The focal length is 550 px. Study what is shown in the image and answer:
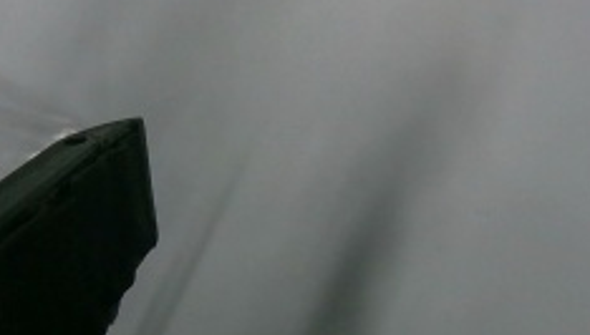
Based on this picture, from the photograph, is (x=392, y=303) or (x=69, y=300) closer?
(x=69, y=300)

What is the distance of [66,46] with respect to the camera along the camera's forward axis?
18.2cm

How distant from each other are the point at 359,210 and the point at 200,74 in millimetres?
68

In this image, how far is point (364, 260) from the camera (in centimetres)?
18.0

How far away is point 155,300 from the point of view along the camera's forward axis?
7.11 inches

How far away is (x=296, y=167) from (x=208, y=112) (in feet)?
0.11

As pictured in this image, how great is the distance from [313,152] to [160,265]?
0.06 m

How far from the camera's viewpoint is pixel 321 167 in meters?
0.18

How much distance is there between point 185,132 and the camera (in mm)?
181

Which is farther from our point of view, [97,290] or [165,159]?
[165,159]

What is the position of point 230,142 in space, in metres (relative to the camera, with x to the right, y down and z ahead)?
(-0.020, -0.008, 0.181)

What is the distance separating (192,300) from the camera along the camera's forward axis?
180mm

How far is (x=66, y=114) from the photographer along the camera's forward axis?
0.18 meters

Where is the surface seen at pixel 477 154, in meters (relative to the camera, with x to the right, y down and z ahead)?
(0.062, -0.004, 0.179)

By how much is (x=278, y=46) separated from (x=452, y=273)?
9.5cm

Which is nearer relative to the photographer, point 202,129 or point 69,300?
point 69,300

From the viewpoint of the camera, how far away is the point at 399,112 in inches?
7.08

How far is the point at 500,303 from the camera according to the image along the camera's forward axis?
0.586ft

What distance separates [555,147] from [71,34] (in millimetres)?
164

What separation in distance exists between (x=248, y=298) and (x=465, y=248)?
0.07 meters

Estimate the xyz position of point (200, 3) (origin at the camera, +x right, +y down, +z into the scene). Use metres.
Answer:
(-0.030, -0.054, 0.181)
